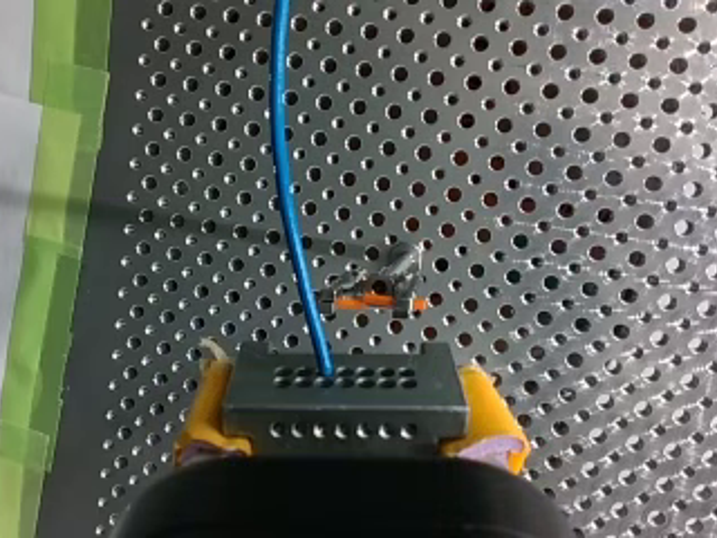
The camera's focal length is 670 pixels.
What's the depth of the point at (462, 52) in this frame (centimeters)? 36.8 cm
What depth would a depth sensor at the camera report for the point at (673, 34) (centimeters)? 35.1 cm
Estimate the camera's range to the point at (173, 110). Use centimeters. 39.7 cm
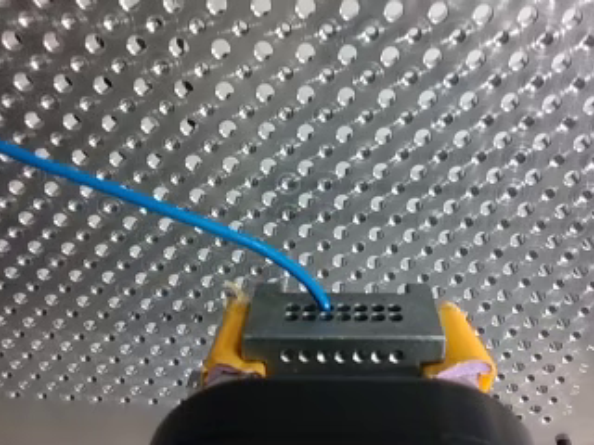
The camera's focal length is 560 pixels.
What's the depth of the point at (388, 295) in this frame (centimeters)? 12.2 cm
What depth would a depth sensor at the camera report for the perforated table located at (498, 139) (centimeters)? 28.1 cm
Estimate the camera's range to the point at (338, 399). Use centimeters. 8.1 cm
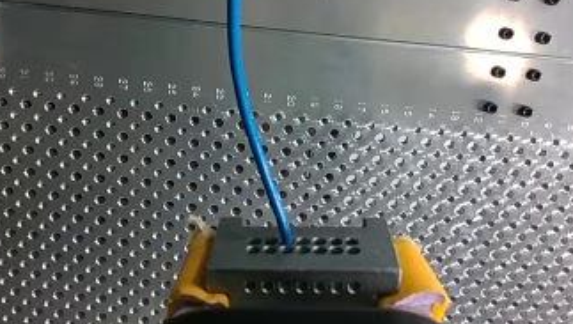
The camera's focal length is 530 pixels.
What's the depth of the point at (442, 282) in this frame (centimeters)? 49.9 cm
What depth would a depth sensor at the camera report for the point at (98, 75) (centimeters)? 44.4 cm
Estimate the camera's range to the point at (497, 169). Use centimeters. 46.4 cm
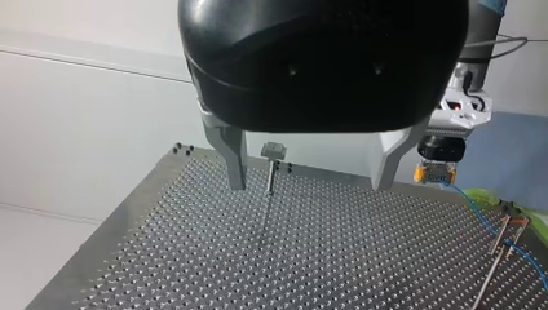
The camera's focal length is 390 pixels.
What's the depth of the clip-topped post located at (273, 167) in this frame (centimeters)? 78.1 cm
What depth would a depth sensor at the camera report for the point at (460, 142) (centimeters)? 64.0 cm
Estimate the camera's range to the point at (127, 124). Use centimeters. 145.8 cm
